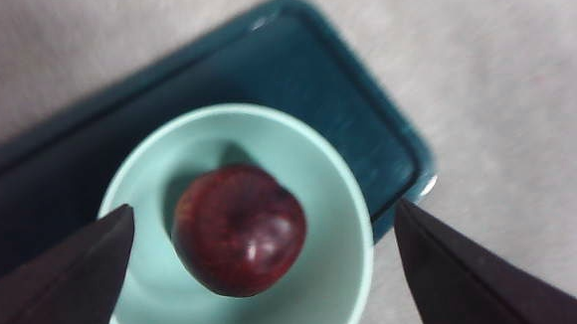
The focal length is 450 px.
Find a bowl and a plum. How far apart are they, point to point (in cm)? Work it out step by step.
Bowl: at (330, 191), depth ≈ 22.7 cm
Plum: at (261, 208), depth ≈ 20.0 cm
Difference across the image ≈ 3.5 cm
Depth difference = 22.7 - 20.0 = 2.7 cm
Distance = sqrt(difference across the image^2 + depth difference^2) = sqrt(3.5^2 + 2.7^2) = 4.4 cm
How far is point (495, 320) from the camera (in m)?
0.077
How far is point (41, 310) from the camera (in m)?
0.081
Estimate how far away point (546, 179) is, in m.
0.330
